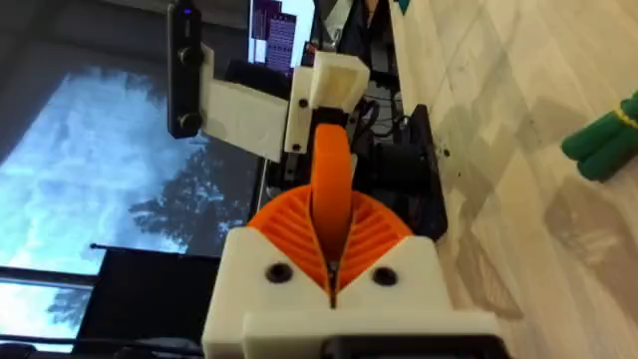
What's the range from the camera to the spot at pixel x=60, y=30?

2.55 m.

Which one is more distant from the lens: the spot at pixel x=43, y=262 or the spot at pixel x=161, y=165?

The spot at pixel x=161, y=165.

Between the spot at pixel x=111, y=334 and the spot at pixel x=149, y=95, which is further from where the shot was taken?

The spot at pixel x=149, y=95.

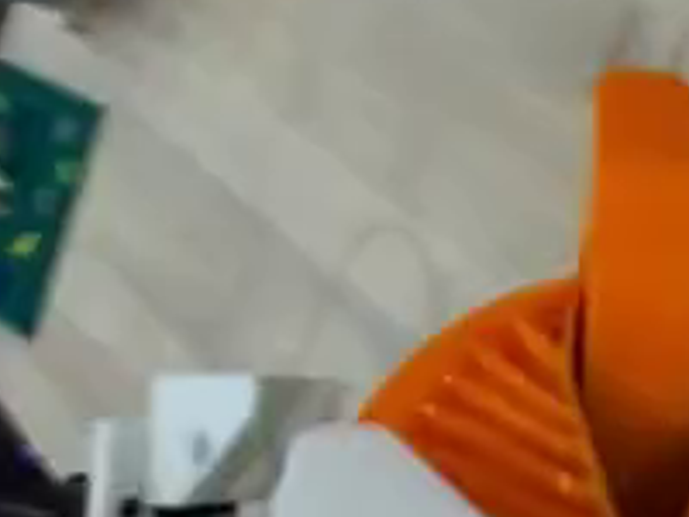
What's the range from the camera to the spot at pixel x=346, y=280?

0.64 m.

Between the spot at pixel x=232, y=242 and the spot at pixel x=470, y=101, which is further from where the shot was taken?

The spot at pixel x=232, y=242.

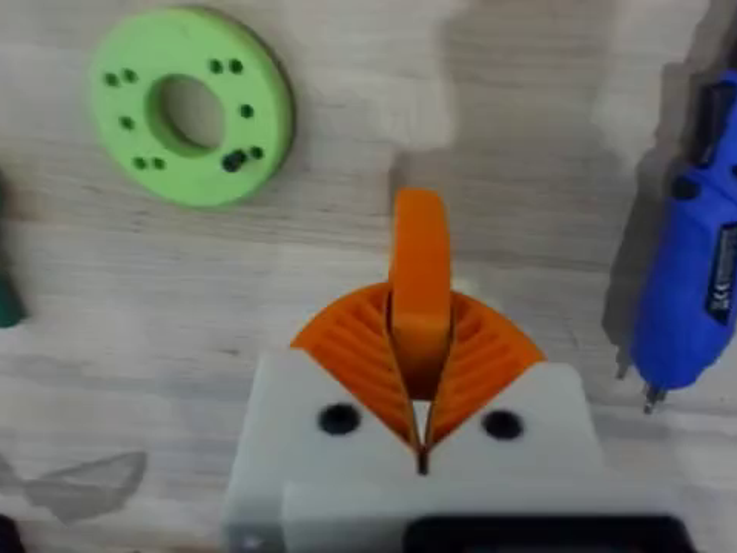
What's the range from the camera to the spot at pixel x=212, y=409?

0.37 m.

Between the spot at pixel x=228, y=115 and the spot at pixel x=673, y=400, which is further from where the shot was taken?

The spot at pixel x=673, y=400.

